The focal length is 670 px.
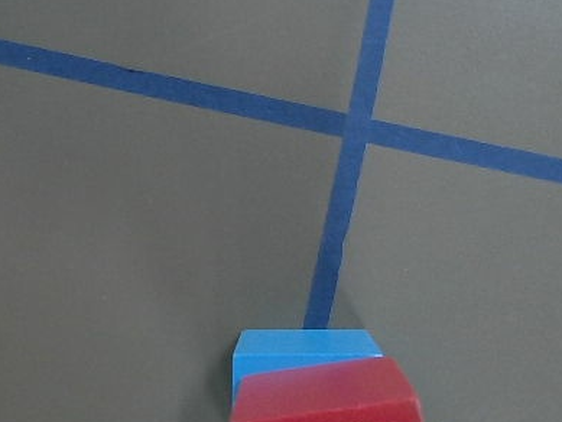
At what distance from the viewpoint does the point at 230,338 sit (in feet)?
0.891

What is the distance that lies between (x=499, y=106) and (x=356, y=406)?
150 millimetres

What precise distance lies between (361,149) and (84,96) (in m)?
0.115

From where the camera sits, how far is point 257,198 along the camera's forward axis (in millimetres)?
271

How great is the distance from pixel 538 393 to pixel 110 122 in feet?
0.668

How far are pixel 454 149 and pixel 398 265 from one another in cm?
5.2

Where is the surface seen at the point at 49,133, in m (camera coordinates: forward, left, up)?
(0.272, 0.094, 0.031)

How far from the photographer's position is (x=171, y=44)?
10.69 inches

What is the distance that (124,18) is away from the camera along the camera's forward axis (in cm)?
27.2

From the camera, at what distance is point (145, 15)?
0.272 m

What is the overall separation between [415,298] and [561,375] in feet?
0.216

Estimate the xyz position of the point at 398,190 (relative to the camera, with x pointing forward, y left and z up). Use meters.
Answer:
(0.270, -0.047, 0.009)

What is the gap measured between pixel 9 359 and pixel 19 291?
2.7 cm

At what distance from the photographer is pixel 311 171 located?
0.271 meters

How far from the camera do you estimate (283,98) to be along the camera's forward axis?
271mm

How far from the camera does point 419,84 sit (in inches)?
10.63

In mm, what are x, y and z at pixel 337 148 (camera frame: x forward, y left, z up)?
(271, -23, 26)

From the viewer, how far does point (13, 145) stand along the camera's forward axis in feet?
0.895
